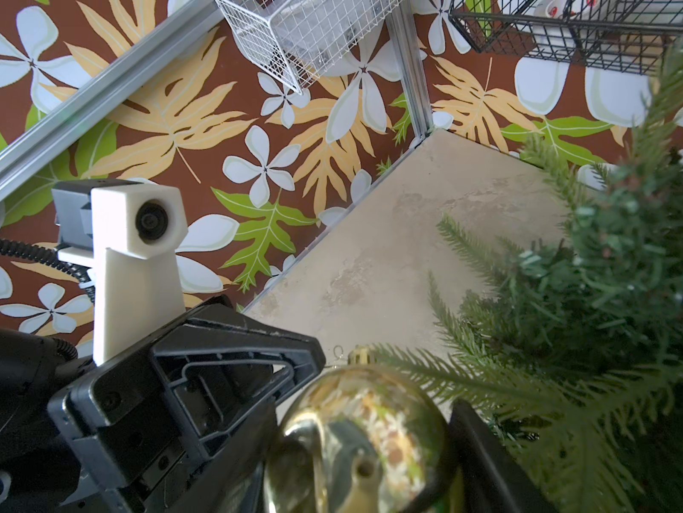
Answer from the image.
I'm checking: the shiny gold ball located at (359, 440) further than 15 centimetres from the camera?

no

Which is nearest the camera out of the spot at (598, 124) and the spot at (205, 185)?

the spot at (598, 124)

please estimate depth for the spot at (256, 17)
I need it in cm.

32.0 centimetres

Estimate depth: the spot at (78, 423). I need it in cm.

12.8 centimetres

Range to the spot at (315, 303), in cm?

58.4 centimetres

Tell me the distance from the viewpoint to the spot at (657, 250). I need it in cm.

7.7 centimetres

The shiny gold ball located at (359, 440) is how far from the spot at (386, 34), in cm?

67.5 centimetres

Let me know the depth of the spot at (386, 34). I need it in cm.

56.4 centimetres

